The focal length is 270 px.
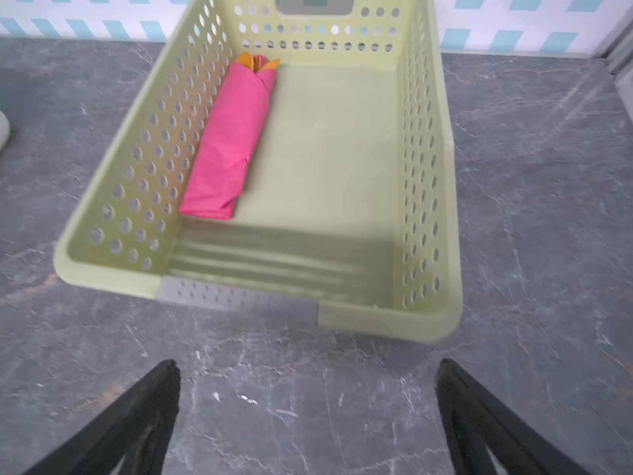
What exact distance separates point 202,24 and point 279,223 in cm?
19.4

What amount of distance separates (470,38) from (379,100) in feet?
0.550

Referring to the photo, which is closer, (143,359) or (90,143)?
(143,359)

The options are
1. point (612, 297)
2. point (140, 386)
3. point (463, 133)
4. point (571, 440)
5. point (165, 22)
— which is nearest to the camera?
point (140, 386)

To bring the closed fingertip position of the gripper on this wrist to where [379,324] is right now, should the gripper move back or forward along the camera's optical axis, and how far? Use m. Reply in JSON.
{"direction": "forward", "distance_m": 0.026}

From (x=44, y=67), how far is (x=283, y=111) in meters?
0.340

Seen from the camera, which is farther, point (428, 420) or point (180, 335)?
point (180, 335)

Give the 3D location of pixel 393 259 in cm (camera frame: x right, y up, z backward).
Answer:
(6.1, -1.6, -21.8)

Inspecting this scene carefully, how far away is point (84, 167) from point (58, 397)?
0.659 ft

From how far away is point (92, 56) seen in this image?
335mm

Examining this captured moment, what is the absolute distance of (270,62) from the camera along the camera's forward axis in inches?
11.30

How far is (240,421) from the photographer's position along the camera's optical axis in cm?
18.1

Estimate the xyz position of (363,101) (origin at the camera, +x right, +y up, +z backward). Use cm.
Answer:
(5.0, 13.8, -28.3)

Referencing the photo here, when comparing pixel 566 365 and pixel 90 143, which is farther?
pixel 90 143

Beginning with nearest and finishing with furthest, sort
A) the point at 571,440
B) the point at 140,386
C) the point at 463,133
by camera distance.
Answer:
the point at 140,386 < the point at 571,440 < the point at 463,133

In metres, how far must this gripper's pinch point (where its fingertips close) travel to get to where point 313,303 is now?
0.035

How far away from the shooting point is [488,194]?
242 mm

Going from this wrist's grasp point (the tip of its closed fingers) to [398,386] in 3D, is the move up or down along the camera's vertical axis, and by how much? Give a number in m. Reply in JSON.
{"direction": "down", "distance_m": 0.048}

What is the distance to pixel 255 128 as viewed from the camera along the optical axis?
24.9 centimetres

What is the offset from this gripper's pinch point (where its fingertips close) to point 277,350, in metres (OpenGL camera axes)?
(-0.025, -0.030, -0.101)

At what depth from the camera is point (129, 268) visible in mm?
183

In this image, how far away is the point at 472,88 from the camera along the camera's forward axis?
292 millimetres

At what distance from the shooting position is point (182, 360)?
7.69 inches

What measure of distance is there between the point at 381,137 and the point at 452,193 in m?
0.140

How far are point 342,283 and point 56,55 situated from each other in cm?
47.7

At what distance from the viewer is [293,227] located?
0.231 metres

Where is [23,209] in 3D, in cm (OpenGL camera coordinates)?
(-28.8, 2.6, -24.8)
